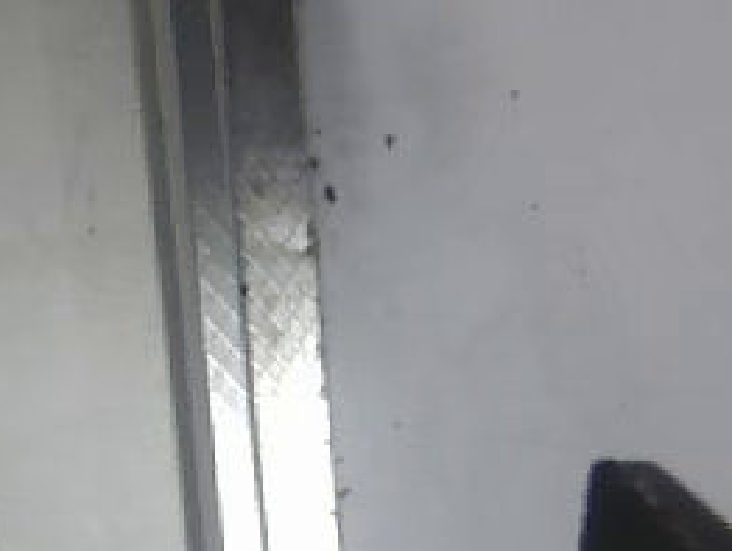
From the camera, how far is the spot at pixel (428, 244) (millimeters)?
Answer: 189 millimeters.
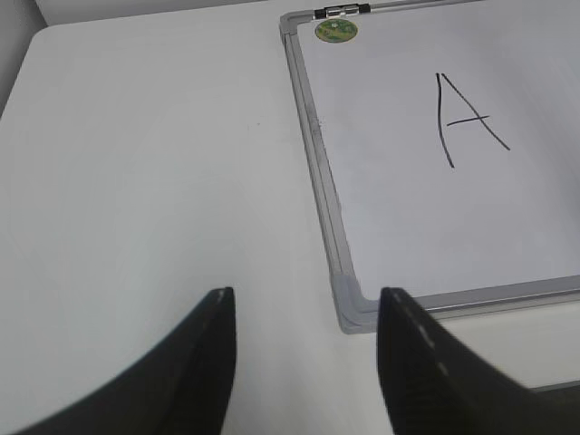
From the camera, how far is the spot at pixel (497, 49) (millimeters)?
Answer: 556 millimeters.
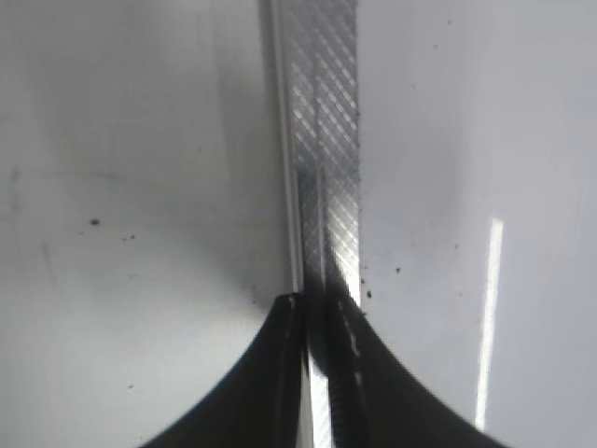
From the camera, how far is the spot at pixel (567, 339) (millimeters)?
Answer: 152 millimeters.
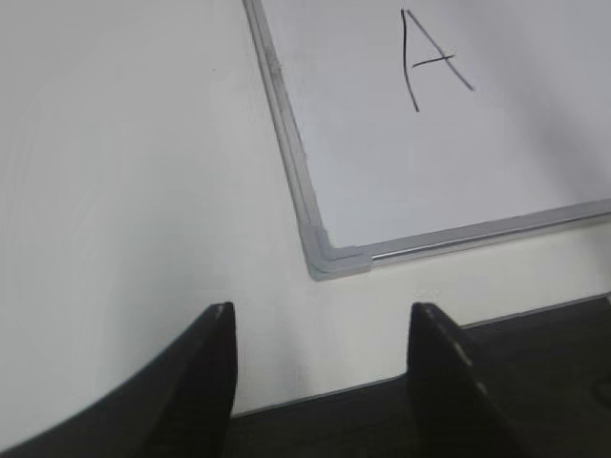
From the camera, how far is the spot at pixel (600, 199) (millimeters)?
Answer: 408 millimeters.
